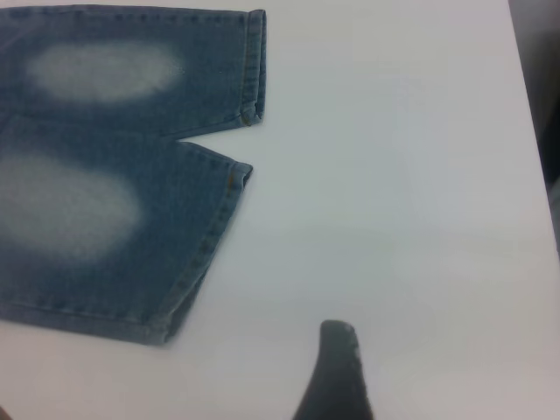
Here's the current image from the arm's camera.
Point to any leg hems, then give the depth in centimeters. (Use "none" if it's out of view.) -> (x=206, y=254), 46.8cm
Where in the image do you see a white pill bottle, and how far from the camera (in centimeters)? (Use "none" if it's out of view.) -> none
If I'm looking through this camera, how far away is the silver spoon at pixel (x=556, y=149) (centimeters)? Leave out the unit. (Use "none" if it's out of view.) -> none
